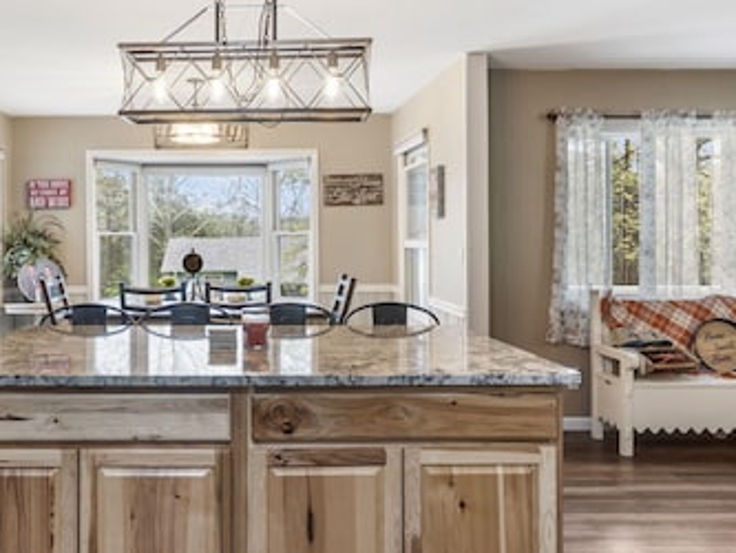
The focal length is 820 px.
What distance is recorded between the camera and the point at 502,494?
2.39 meters

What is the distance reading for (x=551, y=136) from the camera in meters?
5.56

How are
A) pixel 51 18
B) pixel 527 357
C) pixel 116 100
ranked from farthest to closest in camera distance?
1. pixel 116 100
2. pixel 51 18
3. pixel 527 357

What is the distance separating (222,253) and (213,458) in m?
5.11

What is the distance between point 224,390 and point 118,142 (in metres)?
5.07

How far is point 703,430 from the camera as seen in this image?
5.10 meters

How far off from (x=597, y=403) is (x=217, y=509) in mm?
3646

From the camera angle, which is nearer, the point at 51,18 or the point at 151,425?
the point at 151,425

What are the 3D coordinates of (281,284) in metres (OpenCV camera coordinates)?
(-0.79, 0.07, 7.40)

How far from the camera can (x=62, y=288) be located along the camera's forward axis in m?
6.44

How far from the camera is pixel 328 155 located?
23.3ft

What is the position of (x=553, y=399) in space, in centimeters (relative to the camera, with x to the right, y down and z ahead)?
(50, 34, 240)

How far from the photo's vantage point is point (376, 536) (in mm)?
2350

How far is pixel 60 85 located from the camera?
17.8 feet

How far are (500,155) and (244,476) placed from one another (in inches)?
145

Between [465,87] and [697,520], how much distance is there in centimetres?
259

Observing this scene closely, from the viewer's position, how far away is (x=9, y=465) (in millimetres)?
2183

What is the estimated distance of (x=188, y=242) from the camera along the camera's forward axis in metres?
6.77

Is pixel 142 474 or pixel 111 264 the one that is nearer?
pixel 142 474

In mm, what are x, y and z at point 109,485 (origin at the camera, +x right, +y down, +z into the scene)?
(-719, 581, 2233)

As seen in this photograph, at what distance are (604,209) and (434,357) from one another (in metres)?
3.28

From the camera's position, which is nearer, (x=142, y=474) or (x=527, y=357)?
(x=142, y=474)

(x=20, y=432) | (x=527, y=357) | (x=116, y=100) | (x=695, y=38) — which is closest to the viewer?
(x=20, y=432)
